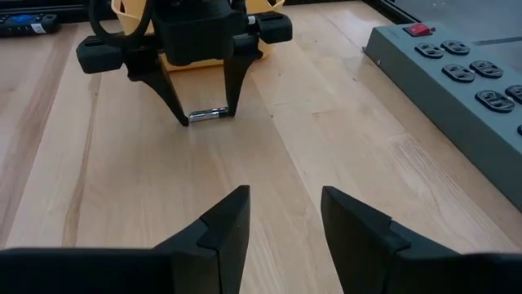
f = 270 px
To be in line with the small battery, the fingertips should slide 65 mm to the left.
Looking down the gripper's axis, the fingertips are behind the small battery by 189 mm.
